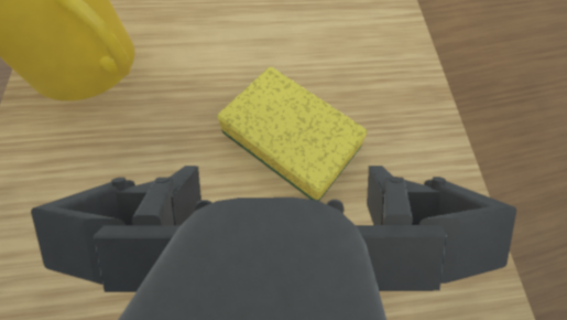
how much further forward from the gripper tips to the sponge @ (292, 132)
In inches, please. about 4.9 in
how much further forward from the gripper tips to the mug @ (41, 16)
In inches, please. about 4.3 in
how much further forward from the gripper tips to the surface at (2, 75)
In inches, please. about 7.0 in
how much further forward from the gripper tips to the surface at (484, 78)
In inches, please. about 8.2 in
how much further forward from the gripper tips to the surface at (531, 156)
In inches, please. about 5.9 in
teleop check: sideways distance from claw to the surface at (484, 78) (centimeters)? 18.3 cm to the right
